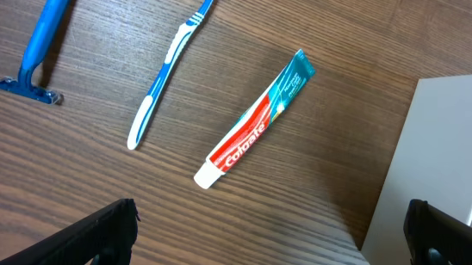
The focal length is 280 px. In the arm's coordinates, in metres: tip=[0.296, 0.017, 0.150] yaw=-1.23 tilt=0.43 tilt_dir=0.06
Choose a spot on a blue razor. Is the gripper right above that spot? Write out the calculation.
Blue razor: at (20, 87)
Going straight down, the gripper lands at: (250, 147)
Offset right in the image ≈ -0.178 m
Offset up in the image ≈ 0.049 m
Image right, in the arm's axes = (cos(yaw), sin(yaw)) = (cos(-1.23), sin(-1.23)) = (0.334, -0.942)
Image up, in the arm's axes = (-sin(yaw), cos(yaw)) = (0.942, 0.334)
Move = offset right × image right + offset up × image up = -0.178 × (0.334, -0.942) + 0.049 × (0.942, 0.334) = (-0.013, 0.184) m
Target = tip + move = (0.296, 0.017) + (-0.013, 0.184) = (0.283, 0.201) m
Length of the move = √((-0.013)² + 0.184²) = 0.184 m
Lined up (within 0.02 m)? 0.184 ≥ 0.02, so no
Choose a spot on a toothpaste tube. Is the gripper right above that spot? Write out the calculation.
Toothpaste tube: at (273, 101)
Going straight down, the gripper lands at: (250, 147)
Offset right in the image ≈ 0.019 m
Offset up in the image ≈ 0.039 m
Image right, in the arm's axes = (cos(yaw), sin(yaw)) = (cos(-1.23), sin(-1.23)) = (0.334, -0.942)
Image up, in the arm's axes = (-sin(yaw), cos(yaw)) = (0.942, 0.334)
Move = offset right × image right + offset up × image up = 0.019 × (0.334, -0.942) + 0.039 × (0.942, 0.334) = (0.043, -0.005) m
Target = tip + move = (0.296, 0.017) + (0.043, -0.005) = (0.339, 0.012) m
Length of the move = √(0.043² + (-0.005)²) = 0.043 m
Lined up (within 0.02 m)? 0.043 ≥ 0.02, so no
